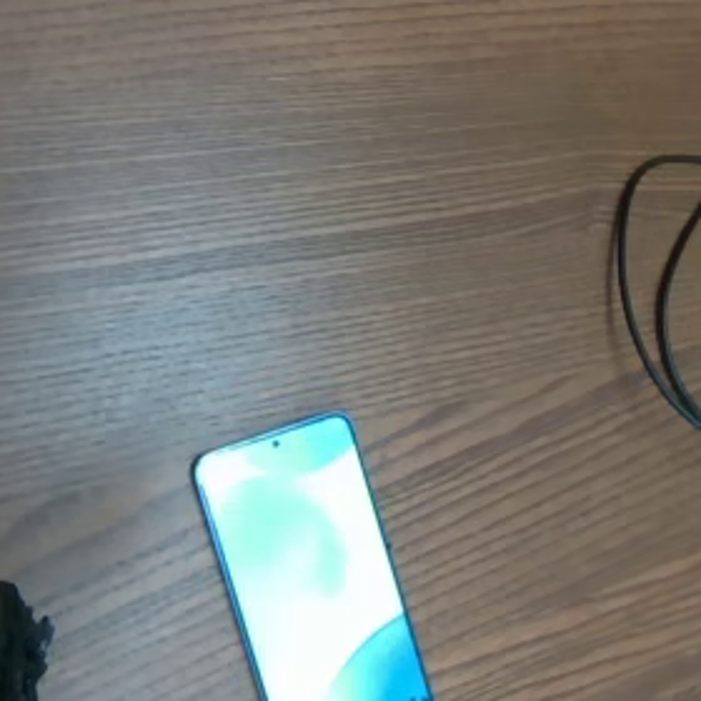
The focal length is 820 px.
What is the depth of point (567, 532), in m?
0.44
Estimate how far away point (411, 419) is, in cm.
40.9
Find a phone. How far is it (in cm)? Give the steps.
Position in the image: (284, 486)
Edge pixels: (238, 625), (394, 578)
Size in the image = sqrt((394 - 238)^2 + (625 - 578)^2) = 163 px
True size ≈ 7.4 cm
Distance = focal length * true size / size in the image = 820 * 7.4 / 163 = 37.2 cm
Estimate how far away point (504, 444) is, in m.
0.43
